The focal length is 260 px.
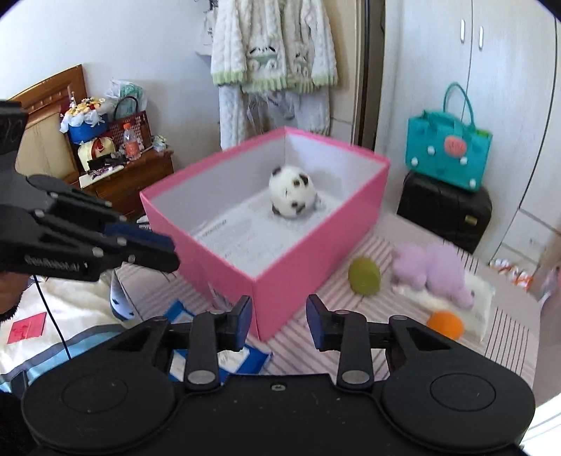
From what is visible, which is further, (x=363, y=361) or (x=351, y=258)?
(x=351, y=258)

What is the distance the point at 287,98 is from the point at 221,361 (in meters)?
1.37

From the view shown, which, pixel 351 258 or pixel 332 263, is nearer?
pixel 332 263

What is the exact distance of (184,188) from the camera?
0.33m

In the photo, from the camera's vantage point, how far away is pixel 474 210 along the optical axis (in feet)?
2.26

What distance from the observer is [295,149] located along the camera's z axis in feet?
1.46

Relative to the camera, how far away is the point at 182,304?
0.30 metres

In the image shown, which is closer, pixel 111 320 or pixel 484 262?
pixel 111 320

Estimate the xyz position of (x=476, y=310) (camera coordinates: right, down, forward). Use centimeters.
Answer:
(25.0, 8.4, 25.2)

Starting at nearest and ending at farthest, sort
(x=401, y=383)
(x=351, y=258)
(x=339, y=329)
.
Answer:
(x=401, y=383), (x=339, y=329), (x=351, y=258)

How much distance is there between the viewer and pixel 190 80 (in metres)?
1.24

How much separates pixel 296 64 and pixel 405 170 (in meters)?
0.65

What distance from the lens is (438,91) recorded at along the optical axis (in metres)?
0.72

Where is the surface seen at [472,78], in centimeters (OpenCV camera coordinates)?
(69.4, -58.7, 58.9)

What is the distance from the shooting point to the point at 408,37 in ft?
2.15

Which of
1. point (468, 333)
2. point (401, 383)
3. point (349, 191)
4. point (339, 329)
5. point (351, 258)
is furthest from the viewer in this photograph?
point (349, 191)

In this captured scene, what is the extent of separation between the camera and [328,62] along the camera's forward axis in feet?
3.02

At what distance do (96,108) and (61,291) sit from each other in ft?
2.64

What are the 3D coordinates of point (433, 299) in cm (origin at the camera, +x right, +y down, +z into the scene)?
(18.9, 6.7, 27.2)

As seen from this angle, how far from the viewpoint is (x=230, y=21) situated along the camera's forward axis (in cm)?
67.2

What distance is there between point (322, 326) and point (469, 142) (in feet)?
2.83

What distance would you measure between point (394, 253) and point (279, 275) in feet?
0.54

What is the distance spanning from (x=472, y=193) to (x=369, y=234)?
65.0 cm
